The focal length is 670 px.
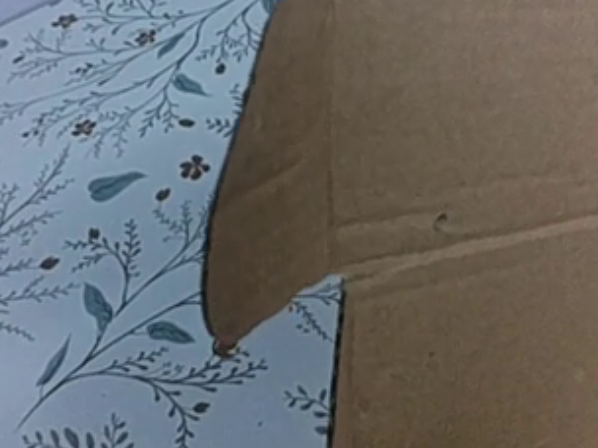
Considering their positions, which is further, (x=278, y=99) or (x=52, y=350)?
(x=52, y=350)

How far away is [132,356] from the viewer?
0.292m

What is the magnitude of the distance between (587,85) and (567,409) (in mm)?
77

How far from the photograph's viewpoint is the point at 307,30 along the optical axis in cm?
10.5

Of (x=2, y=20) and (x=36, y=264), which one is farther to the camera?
(x=2, y=20)

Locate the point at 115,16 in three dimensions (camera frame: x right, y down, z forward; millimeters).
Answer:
(-134, -148, 456)

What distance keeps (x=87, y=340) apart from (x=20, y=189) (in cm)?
11.2

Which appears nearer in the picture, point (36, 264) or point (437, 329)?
point (437, 329)

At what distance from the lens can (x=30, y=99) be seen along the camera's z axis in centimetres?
40.8

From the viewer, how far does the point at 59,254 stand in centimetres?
32.8

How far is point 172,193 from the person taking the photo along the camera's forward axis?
0.349 metres

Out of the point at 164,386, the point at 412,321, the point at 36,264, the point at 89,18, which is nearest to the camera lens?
the point at 412,321

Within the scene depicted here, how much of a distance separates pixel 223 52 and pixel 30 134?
13.4 cm

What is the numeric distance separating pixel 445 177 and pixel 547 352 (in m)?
0.052

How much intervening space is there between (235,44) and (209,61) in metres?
0.024

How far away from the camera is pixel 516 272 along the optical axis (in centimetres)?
13.2

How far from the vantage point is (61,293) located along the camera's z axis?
0.314 metres

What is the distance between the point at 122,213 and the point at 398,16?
0.848ft

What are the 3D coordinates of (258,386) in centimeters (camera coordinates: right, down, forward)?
(-1.7, 6.9, 28.0)

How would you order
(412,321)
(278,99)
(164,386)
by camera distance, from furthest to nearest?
(164,386) → (412,321) → (278,99)

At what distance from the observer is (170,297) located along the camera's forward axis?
310 mm

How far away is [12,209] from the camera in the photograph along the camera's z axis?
350mm

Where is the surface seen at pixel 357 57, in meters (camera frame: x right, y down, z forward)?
(0.010, -0.028, 0.110)
